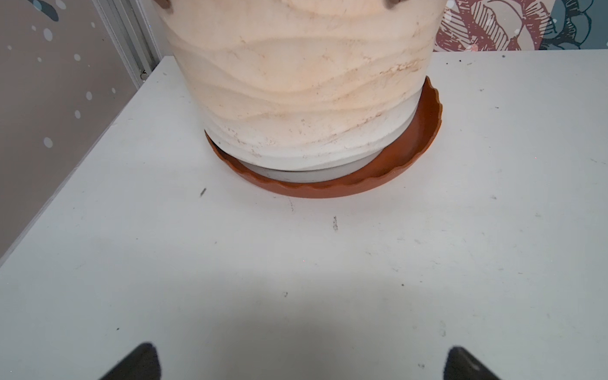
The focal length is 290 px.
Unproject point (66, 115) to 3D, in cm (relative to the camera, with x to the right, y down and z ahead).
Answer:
(-27.1, -8.0, 33.2)

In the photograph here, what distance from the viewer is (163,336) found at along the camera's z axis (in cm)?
17.2

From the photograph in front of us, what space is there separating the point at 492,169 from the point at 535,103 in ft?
0.368

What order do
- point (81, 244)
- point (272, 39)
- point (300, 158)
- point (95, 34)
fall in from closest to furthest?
point (272, 39) → point (300, 158) → point (81, 244) → point (95, 34)

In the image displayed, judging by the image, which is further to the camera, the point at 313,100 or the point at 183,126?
the point at 183,126

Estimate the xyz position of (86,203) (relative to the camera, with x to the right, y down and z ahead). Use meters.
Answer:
(-0.181, 0.010, 0.241)

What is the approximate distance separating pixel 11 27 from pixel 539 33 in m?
0.592

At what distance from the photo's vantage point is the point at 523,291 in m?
0.176

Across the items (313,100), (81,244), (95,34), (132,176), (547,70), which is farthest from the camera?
(95,34)

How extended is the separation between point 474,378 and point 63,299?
234mm

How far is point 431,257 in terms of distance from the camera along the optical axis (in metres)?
0.194

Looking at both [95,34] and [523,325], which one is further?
[95,34]

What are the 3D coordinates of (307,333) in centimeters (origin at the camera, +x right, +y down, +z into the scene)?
(0.2, 7.8, 16.8)

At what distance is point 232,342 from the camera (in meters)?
0.167

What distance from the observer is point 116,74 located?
1.315 feet

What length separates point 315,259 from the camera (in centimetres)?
19.7

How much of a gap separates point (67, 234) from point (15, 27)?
0.679 feet

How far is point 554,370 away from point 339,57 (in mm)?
187

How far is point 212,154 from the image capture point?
270 mm

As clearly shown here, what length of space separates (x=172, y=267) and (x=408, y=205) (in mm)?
176

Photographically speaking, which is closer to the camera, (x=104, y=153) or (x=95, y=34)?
(x=104, y=153)

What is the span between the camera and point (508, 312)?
0.169 m

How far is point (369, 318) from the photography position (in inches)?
6.74
